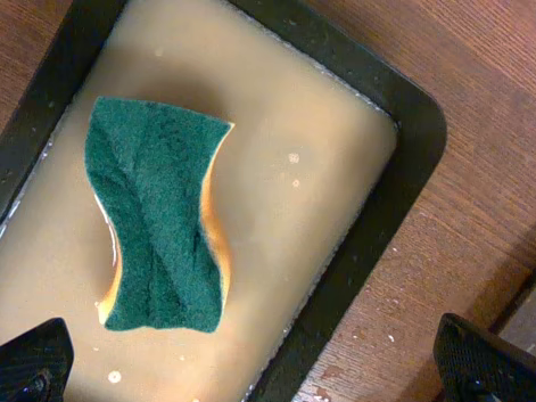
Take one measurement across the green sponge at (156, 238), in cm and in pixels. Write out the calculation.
True size ~ 11.3 cm
Edges: (154, 328), (160, 103)
Apparent size = sqrt((160 - 154)**2 + (328 - 103)**2) = 225 px
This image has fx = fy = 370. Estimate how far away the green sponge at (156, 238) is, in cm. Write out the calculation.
Distance = focal length * true size / apparent size = 370 * 11.3 / 225 = 18.6 cm
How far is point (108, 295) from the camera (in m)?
0.192
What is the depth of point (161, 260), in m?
0.189
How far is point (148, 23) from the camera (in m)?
0.198
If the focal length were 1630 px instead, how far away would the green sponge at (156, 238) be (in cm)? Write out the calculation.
Distance = focal length * true size / apparent size = 1630 * 11.3 / 225 = 81.9 cm
